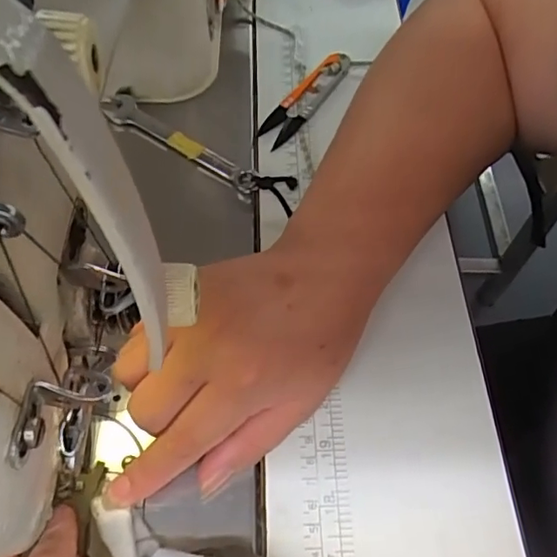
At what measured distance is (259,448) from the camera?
251mm

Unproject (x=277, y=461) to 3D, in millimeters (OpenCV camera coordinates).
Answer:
(-1, 89, 264)

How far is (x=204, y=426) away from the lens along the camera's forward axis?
0.23m

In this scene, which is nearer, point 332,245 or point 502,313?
point 332,245

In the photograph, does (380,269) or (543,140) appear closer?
(380,269)

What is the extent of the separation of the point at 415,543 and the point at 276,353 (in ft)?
0.36

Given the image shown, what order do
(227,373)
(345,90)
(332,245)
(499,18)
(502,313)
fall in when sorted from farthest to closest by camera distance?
(502,313)
(345,90)
(499,18)
(332,245)
(227,373)

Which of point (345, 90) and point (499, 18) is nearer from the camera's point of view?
point (499, 18)

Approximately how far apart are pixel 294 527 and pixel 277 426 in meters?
0.05

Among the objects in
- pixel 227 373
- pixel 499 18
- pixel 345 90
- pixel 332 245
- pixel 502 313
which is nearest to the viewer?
pixel 227 373

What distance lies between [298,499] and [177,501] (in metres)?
0.06

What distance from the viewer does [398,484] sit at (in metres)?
0.26

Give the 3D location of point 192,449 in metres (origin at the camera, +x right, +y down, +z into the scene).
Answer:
(-0.037, 0.073, 0.231)

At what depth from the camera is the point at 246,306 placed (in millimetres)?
242

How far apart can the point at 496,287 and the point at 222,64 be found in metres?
0.84

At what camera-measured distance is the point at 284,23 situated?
0.43 metres

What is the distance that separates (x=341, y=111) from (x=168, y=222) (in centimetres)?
15.2

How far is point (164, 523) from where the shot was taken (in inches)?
9.75

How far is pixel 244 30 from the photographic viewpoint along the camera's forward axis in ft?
1.41

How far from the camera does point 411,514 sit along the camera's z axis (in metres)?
0.25

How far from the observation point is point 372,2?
0.46m

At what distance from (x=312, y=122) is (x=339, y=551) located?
26.9 centimetres

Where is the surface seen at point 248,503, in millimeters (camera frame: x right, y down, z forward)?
(-14, 106, 254)
